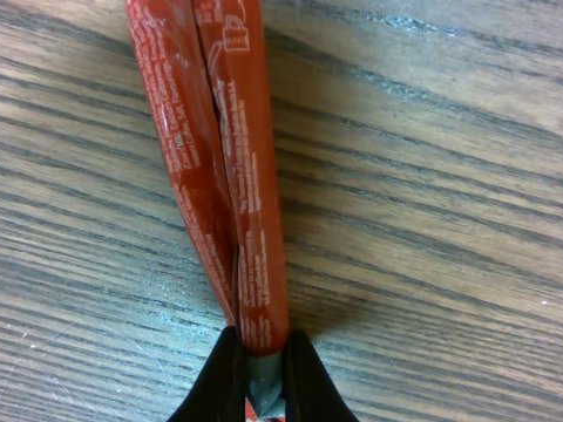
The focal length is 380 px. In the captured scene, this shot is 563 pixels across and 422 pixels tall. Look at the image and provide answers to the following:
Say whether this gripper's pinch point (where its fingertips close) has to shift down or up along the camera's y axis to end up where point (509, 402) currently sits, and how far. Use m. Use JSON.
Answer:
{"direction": "down", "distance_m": 0.018}

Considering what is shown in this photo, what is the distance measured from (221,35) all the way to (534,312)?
97 mm

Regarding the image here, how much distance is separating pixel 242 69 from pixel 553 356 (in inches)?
4.12

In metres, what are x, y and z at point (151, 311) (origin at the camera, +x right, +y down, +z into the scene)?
(-0.034, 0.026, 0.099)

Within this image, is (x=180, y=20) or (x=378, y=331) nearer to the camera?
(x=180, y=20)

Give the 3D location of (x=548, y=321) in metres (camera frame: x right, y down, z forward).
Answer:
(0.067, 0.028, 0.096)

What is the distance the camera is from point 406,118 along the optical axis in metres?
0.082

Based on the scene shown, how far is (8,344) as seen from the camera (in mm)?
103

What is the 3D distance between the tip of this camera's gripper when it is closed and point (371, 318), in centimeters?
2.7

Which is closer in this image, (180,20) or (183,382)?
(180,20)

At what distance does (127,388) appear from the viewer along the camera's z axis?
107 millimetres

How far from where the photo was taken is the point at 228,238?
0.275 feet

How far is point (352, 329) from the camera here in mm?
98

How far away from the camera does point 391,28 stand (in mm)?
77

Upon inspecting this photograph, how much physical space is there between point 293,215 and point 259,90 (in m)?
0.030

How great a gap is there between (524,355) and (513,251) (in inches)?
1.20

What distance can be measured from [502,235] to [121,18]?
3.81 inches

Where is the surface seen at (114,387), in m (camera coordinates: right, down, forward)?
(-0.048, 0.050, 0.107)

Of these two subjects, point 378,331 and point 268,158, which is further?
point 378,331

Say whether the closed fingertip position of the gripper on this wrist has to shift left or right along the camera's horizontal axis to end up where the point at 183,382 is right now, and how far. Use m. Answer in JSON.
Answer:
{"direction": "left", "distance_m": 0.025}

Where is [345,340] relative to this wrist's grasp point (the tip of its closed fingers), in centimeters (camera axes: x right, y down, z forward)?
(1.9, -0.1, 0.5)

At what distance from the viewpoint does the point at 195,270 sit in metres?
0.095

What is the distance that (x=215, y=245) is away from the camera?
84 mm

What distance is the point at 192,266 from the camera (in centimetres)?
9.4
